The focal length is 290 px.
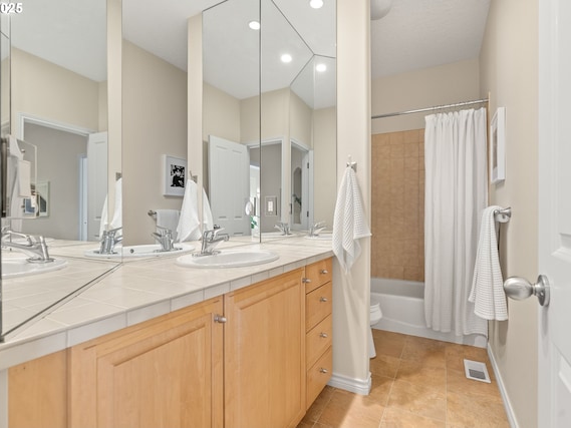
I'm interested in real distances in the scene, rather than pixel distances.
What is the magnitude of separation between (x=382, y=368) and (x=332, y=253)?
3.26ft

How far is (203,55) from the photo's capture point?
1.70 metres

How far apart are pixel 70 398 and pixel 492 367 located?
2.50 m

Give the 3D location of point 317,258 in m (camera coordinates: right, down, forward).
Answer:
(0.18, 0.24, 1.61)

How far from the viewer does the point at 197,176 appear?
5.46 ft

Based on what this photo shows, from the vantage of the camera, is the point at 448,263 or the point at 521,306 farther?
the point at 448,263

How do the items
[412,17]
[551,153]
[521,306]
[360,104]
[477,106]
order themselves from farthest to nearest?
[477,106], [412,17], [360,104], [521,306], [551,153]

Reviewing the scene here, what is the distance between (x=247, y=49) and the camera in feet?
6.54

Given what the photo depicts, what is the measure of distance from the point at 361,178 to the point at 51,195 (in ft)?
4.83

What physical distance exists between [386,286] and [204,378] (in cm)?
279

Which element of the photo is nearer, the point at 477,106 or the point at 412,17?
the point at 412,17

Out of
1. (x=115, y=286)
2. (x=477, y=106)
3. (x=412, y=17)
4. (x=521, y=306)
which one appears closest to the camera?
(x=115, y=286)

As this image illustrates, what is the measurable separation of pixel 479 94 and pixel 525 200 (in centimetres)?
213

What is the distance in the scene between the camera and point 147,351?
0.76 meters

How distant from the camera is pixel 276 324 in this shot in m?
1.26

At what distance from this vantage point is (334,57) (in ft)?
7.43

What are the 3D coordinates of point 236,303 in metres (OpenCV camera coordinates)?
(-0.17, 0.31, 1.04)

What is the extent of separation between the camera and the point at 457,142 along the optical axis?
2.51 m

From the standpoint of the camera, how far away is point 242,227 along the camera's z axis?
203 centimetres

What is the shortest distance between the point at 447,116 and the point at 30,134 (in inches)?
112

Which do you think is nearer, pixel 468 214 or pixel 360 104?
pixel 360 104

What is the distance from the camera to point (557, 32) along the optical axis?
0.54m

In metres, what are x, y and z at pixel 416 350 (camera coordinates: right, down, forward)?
(1.07, 1.11, 2.33)
